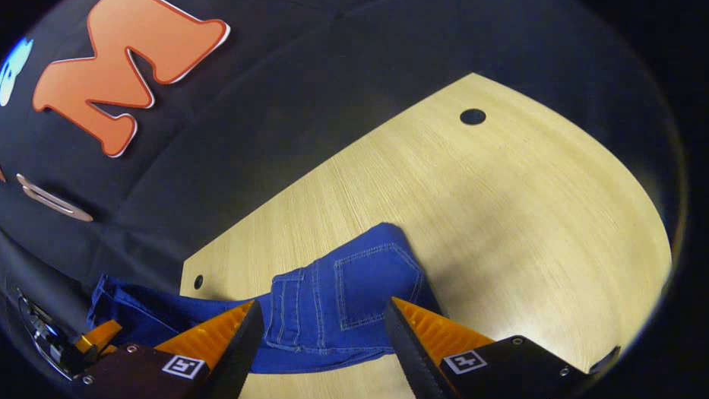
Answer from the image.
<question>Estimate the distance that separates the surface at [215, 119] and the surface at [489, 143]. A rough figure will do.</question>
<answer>About 49 centimeters.</answer>
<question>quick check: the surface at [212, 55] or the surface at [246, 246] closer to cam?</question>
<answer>The surface at [212, 55] is closest.</answer>
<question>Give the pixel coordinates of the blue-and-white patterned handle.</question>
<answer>There isn't a blue-and-white patterned handle in this view.</answer>
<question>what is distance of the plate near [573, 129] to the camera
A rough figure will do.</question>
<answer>There isn't a plate in this view.</answer>
